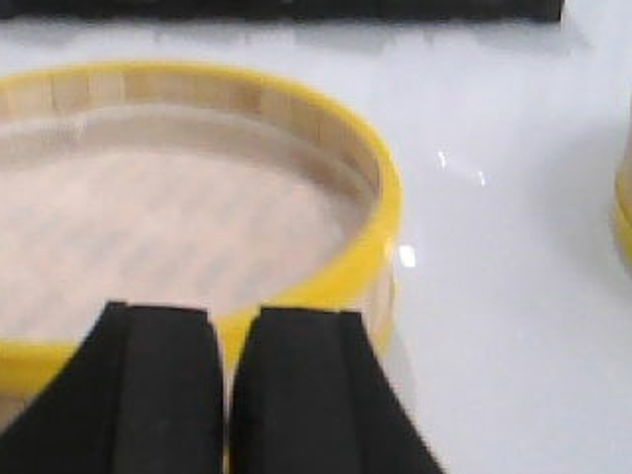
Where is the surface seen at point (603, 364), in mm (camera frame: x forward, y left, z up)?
(378, -106, -47)

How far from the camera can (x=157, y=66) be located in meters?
0.460

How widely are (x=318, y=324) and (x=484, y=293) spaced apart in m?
0.312

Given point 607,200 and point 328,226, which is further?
point 607,200

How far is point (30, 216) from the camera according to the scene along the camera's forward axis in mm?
414

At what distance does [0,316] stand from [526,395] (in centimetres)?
19.2

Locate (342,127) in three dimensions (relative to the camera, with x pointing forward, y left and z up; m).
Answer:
(0.415, -0.011, 0.047)

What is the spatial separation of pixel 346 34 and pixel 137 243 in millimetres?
300

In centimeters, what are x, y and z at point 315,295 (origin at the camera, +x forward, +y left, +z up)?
(30.9, 0.0, -1.8)

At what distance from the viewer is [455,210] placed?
47.0 centimetres

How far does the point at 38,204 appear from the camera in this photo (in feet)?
1.382

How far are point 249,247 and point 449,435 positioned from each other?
4.35 inches

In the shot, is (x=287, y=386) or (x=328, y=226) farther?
(x=328, y=226)

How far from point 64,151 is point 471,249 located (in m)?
0.195

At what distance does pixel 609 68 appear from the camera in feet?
1.996

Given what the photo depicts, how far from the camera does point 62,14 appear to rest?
26.08 inches

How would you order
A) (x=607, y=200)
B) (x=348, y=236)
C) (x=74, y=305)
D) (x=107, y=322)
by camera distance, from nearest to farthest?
(x=107, y=322) < (x=74, y=305) < (x=348, y=236) < (x=607, y=200)

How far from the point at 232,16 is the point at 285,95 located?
0.242 m

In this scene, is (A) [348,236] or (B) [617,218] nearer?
(A) [348,236]

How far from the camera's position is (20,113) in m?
0.449

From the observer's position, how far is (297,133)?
1.460 ft

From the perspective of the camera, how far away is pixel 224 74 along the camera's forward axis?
0.455 meters

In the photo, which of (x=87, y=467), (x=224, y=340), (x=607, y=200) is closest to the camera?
(x=87, y=467)
